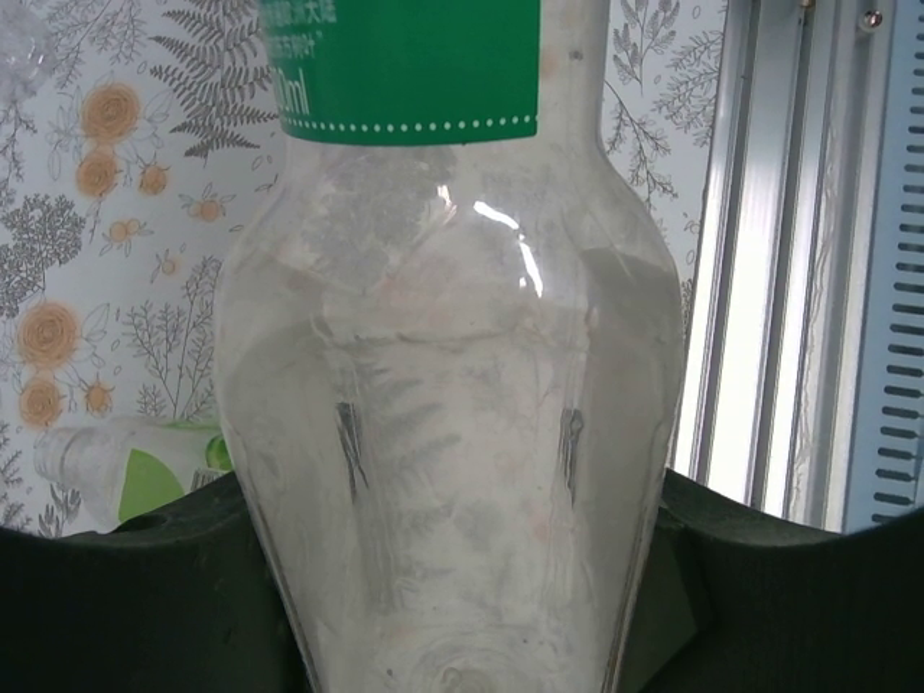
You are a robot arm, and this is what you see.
<question>How far is the fingertip position from the green label at x=338, y=46? No need to be exact. Tell me briefly.</question>
<answer>The Euclidean distance from the gripper fingertips to the green label at x=338, y=46 is 11 centimeters.</answer>
